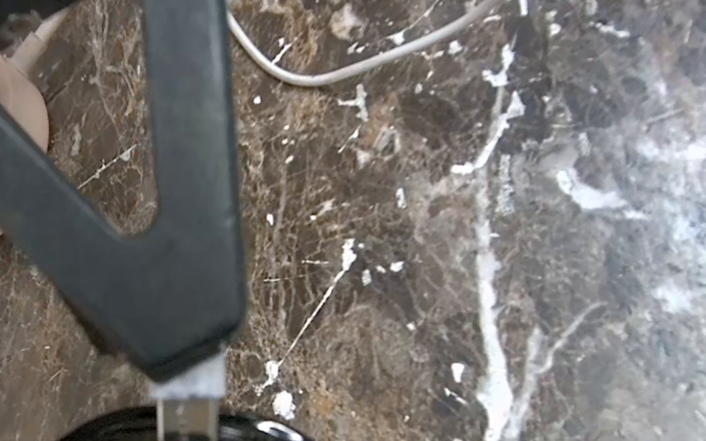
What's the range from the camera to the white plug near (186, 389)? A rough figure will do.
Looks like 3in.
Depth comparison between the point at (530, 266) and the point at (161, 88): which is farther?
The point at (530, 266), by depth.
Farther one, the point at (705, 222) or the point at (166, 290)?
That's the point at (705, 222).
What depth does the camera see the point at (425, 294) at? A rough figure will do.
The point at (425, 294) sits about 8in away.
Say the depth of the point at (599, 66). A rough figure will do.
9in or so.
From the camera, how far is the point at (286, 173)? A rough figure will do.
The point at (286, 173) sits about 9in away.
